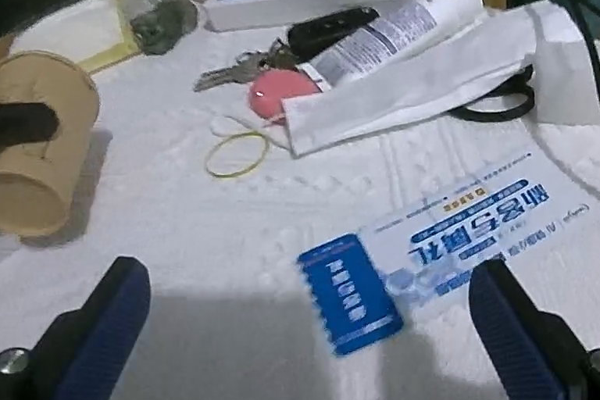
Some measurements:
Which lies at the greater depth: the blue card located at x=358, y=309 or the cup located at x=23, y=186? The cup
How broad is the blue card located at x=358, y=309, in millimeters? Around 27 millimeters
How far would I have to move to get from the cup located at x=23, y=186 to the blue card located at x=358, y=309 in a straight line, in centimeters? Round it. Around 17 centimeters
